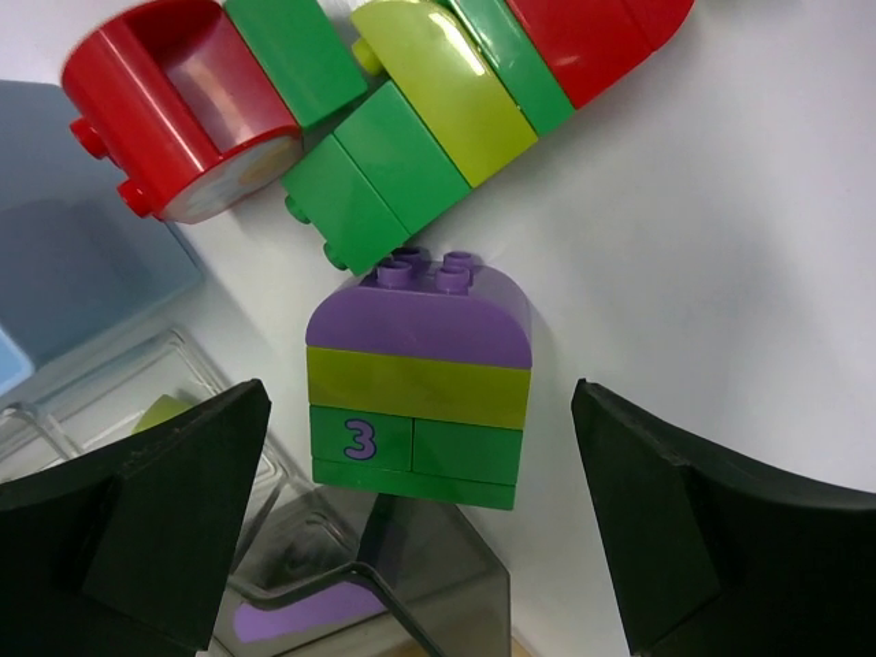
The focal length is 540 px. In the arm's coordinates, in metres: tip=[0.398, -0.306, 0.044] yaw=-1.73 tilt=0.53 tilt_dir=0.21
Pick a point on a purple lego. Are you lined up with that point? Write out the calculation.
Purple lego: pixel (457, 311)
Going straight down, the gripper lands at: (421, 391)
Offset right in the picture ≈ 0.010 m
Offset up in the picture ≈ 0.025 m
Picture right, in the arm's axes = (cos(yaw), sin(yaw)) = (cos(-1.73), sin(-1.73)) = (-0.159, -0.987)
Picture up, in the arm's axes = (-sin(yaw), cos(yaw)) = (0.987, -0.159)
Move = offset right · picture right + offset up · picture up = 0.010 · (-0.159, -0.987) + 0.025 · (0.987, -0.159) = (0.023, -0.014) m
Goal = tip + move = (0.398, -0.306) + (0.023, -0.014) = (0.421, -0.320) m
Length of the move = √(0.023² + (-0.014)²) = 0.027 m
Lined up (within 0.02 m)? 0.027 ≥ 0.02, so no
